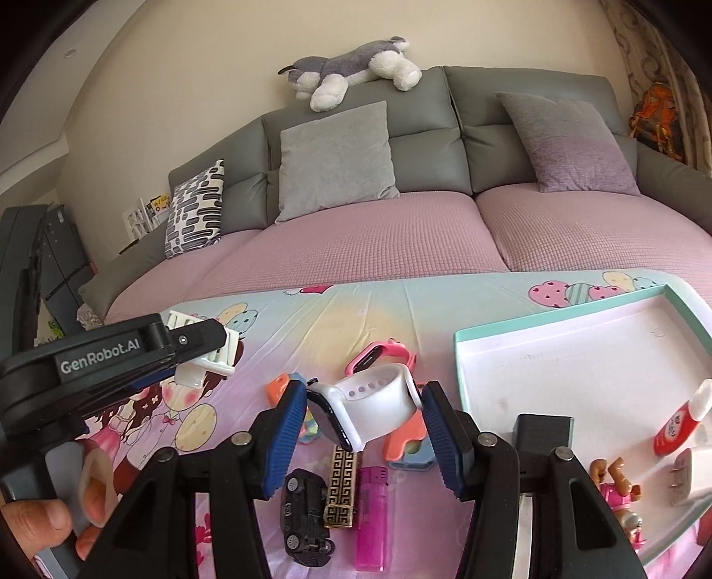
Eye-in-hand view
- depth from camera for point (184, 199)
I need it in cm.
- 94.9 cm
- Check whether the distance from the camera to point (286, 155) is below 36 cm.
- no
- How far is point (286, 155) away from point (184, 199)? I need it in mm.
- 537 mm
